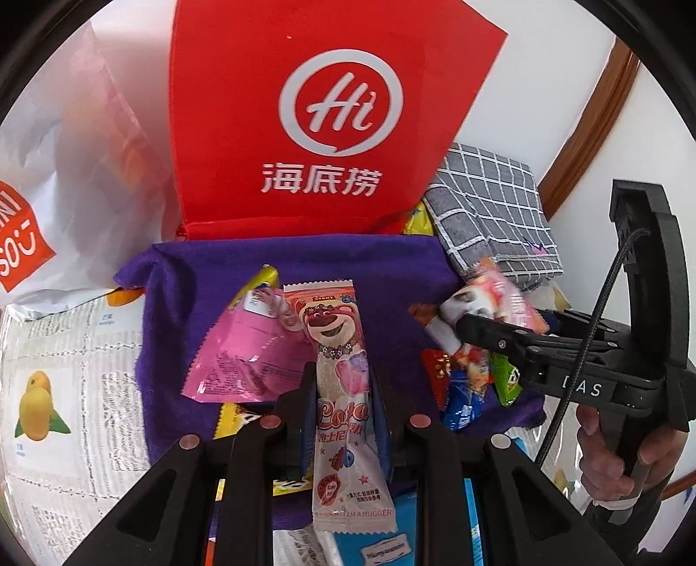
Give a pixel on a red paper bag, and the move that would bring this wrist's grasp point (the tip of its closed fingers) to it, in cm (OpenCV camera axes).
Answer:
[304, 117], offset (-2.5, -15.5, 1.2)

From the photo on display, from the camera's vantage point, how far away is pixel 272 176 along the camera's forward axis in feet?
0.583

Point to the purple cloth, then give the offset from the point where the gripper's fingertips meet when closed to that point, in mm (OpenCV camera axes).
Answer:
[209, 304], offset (-109, -33, 68)

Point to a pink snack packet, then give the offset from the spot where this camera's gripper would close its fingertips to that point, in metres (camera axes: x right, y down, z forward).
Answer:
[244, 356], offset (-0.052, -0.006, 0.000)

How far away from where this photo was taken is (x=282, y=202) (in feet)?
0.660

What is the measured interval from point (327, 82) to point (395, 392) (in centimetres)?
17.3

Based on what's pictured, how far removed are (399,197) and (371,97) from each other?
10.8 cm

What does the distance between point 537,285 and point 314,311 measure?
39.4cm

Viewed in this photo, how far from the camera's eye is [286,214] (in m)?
0.214

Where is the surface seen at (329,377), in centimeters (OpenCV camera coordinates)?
(-0.6, 3.0, 10.4)

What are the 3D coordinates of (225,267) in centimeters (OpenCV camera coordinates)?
(-10.0, -3.0, 20.8)

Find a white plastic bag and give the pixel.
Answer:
(78, 183)

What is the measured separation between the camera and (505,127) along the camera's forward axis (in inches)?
12.45

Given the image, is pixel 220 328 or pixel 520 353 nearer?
pixel 520 353

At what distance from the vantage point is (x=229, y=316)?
0.474 ft

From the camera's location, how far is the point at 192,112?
111mm

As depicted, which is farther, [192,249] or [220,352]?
[192,249]

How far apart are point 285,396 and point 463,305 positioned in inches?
5.01

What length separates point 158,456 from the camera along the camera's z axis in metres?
0.106

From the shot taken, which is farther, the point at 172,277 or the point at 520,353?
the point at 172,277

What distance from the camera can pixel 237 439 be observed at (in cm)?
6.7
